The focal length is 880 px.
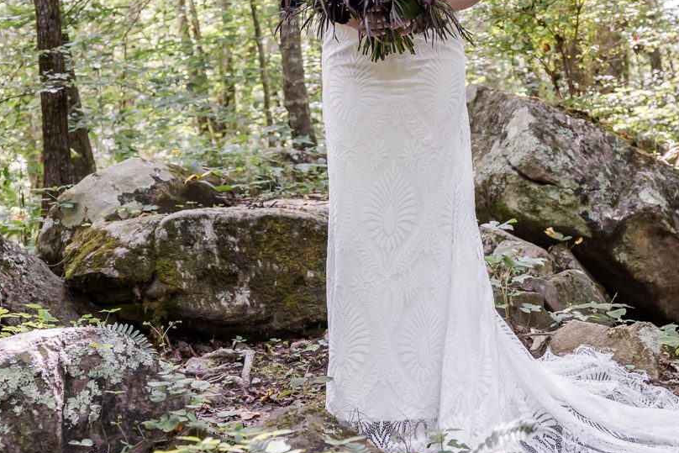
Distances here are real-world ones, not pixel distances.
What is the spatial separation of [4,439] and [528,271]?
12.0 ft

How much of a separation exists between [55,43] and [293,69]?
2.29 metres

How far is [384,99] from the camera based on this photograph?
404 cm

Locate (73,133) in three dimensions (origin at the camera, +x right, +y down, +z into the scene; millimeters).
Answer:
(-2540, -920, 8601)

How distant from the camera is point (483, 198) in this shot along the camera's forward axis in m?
6.96

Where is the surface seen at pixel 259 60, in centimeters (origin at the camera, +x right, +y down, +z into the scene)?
(-109, -231, 1204)

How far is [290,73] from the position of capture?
8960 mm

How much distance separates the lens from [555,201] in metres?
6.74

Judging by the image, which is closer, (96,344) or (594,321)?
(96,344)

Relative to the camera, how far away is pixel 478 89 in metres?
7.61

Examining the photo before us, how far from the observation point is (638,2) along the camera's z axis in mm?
11473

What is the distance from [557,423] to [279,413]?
1.29 metres

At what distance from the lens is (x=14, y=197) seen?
12.0 metres

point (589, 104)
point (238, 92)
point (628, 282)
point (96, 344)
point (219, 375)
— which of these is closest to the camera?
point (96, 344)

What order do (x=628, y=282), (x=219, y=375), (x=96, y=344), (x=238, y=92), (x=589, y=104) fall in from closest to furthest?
(x=96, y=344) < (x=219, y=375) < (x=628, y=282) < (x=589, y=104) < (x=238, y=92)

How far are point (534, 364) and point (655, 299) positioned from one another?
9.57 ft

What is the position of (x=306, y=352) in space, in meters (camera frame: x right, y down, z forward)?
(-0.19, 0.76, 5.58)

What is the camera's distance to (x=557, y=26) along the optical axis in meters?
11.1

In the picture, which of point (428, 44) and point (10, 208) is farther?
point (10, 208)

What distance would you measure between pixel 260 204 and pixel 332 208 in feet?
9.07

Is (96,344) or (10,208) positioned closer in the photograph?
(96,344)

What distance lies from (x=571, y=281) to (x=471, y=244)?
7.93 ft

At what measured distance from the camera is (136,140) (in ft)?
36.3
